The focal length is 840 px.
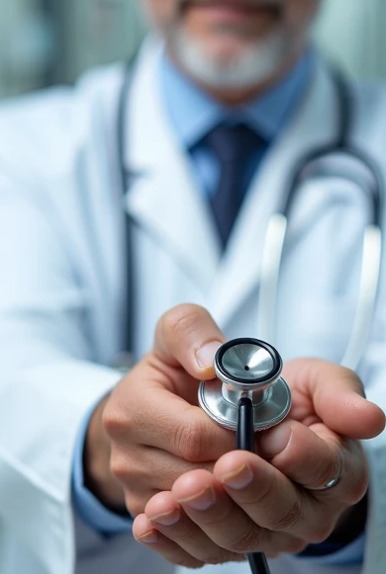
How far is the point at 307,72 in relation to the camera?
662 mm

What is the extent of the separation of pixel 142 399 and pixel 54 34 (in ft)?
11.0

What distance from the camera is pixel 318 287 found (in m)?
0.54

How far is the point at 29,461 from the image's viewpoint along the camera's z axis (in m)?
0.45

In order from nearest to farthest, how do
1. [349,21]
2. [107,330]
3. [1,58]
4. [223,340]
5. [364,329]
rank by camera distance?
[223,340] → [364,329] → [107,330] → [1,58] → [349,21]

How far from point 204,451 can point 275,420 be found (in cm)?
3

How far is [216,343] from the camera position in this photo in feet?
0.91

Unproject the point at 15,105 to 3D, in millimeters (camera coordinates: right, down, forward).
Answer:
(-158, -162, 738)

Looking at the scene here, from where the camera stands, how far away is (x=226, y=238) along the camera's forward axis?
1.89 feet

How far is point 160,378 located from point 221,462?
0.20 ft

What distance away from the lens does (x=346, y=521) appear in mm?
404

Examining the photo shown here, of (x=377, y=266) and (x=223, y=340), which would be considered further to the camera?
(x=377, y=266)

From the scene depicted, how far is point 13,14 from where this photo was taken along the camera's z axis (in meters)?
2.83

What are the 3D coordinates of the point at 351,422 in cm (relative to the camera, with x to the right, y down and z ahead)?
(5, 5, 29)

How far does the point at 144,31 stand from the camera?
3.19 m

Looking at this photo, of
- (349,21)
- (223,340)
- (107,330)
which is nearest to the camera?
(223,340)

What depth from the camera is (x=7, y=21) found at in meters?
2.77

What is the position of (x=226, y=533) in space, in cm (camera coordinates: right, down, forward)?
(1, 8, 28)

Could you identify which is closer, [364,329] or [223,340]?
[223,340]

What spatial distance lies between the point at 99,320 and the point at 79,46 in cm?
313

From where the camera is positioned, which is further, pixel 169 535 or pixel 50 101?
pixel 50 101

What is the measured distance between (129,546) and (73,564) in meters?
0.03

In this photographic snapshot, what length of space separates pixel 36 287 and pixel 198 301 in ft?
0.34
